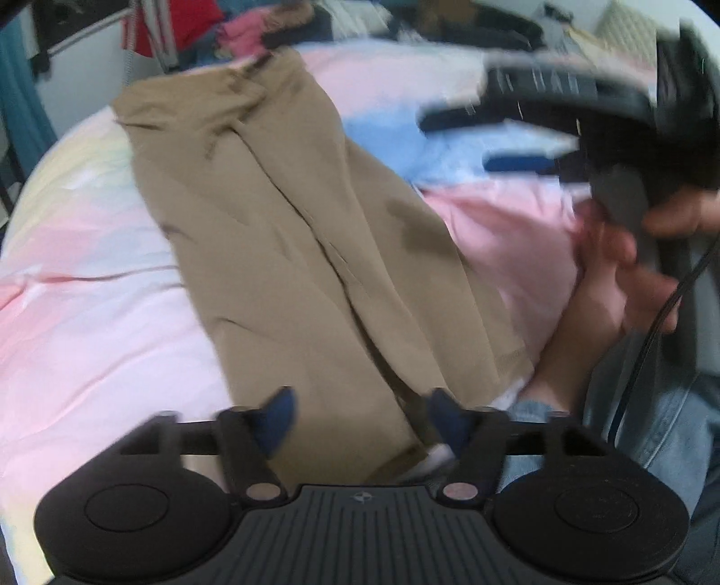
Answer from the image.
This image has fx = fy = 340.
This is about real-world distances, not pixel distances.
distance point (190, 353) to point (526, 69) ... 266 mm
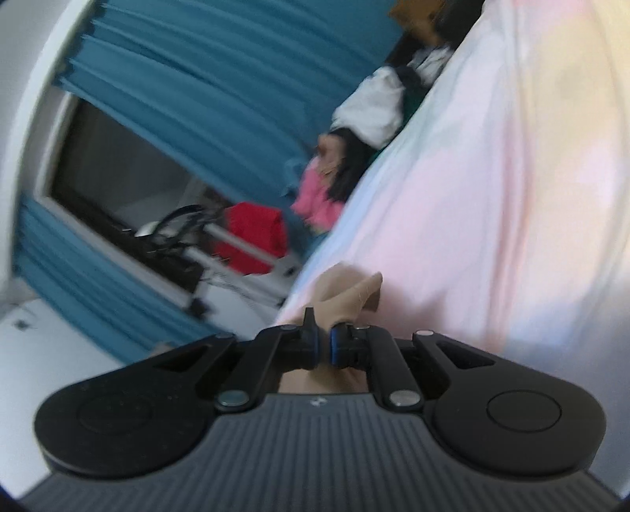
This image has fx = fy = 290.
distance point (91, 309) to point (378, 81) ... 2106 mm
